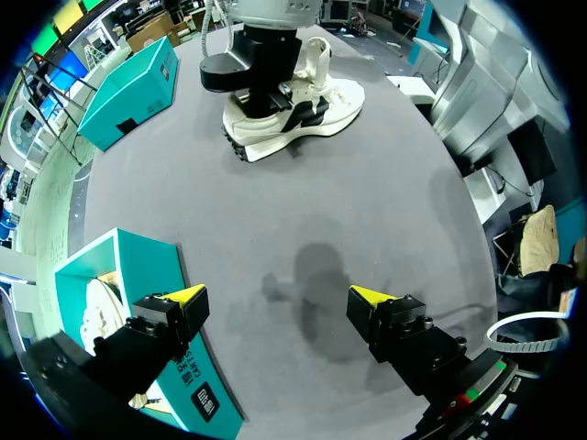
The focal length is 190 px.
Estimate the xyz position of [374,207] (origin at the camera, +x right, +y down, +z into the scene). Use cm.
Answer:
(14.6, -2.0, 30.2)

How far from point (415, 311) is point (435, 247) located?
0.303 metres

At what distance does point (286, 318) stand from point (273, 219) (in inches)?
6.12

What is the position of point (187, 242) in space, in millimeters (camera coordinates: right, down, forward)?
(-172, 40, 302)

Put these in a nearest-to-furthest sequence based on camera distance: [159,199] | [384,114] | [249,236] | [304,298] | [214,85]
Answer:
[214,85] < [304,298] < [249,236] < [159,199] < [384,114]

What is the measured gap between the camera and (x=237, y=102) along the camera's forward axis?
0.840 ft

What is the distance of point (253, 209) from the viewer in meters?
0.311

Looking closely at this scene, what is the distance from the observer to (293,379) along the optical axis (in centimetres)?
23.5

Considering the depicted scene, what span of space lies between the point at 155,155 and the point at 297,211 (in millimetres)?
353

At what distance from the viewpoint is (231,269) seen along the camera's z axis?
0.945 feet

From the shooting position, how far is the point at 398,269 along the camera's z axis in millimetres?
273

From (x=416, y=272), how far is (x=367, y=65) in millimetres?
575

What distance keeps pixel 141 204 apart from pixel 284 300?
34.5 cm

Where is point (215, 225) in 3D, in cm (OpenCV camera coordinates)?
(-11.8, 0.9, 30.8)

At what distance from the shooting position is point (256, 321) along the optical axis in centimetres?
26.6

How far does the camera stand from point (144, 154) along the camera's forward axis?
363 mm

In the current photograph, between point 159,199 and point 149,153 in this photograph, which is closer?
point 159,199

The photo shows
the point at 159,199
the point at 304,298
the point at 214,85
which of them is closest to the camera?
the point at 214,85

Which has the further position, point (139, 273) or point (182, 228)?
point (182, 228)

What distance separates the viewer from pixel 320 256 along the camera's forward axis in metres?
0.287

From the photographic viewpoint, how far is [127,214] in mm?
324

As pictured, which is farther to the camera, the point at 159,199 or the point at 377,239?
the point at 159,199

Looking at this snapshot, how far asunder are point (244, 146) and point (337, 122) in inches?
6.97
